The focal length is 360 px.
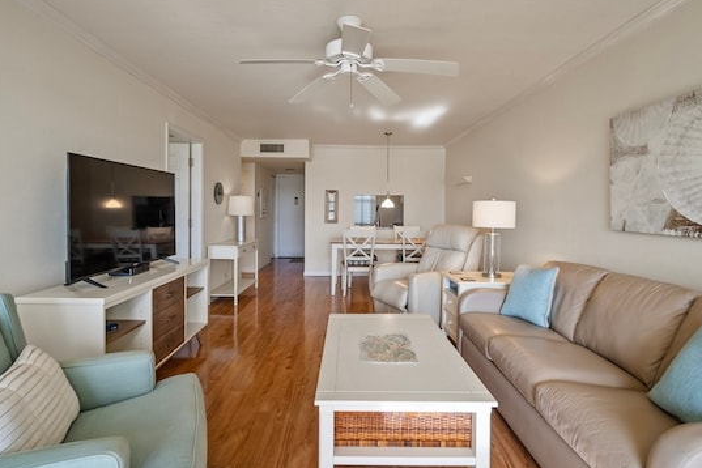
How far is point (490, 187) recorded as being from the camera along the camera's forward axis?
14.9 ft

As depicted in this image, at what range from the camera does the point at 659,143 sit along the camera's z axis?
2.01 metres

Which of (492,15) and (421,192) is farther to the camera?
(421,192)

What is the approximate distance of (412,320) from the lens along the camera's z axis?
250 centimetres

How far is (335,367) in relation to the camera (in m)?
1.77

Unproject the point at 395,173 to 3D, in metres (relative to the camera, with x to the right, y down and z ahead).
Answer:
(0.82, -1.13, 6.59)

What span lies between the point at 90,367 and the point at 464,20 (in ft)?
8.62

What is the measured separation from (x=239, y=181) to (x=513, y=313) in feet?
15.2

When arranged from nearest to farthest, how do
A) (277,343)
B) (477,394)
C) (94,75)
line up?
(477,394) < (94,75) < (277,343)

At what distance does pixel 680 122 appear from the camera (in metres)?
1.88

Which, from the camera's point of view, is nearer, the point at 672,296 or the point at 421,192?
the point at 672,296

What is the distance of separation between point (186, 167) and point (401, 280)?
2.91m

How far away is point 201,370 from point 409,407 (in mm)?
1951

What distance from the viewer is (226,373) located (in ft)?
8.99

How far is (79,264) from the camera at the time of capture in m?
2.10

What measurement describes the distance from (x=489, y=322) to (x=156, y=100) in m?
3.42

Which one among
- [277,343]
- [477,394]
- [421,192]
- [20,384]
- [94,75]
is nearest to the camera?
[20,384]

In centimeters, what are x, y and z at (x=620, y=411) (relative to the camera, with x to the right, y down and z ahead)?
(102, 67, 141)

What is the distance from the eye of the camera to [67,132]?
7.42 ft

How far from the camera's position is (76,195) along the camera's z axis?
205 centimetres

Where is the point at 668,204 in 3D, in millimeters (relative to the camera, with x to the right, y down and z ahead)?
(1726, -165, 1971)

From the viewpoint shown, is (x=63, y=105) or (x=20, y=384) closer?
(x=20, y=384)

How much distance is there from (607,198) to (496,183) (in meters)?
1.94
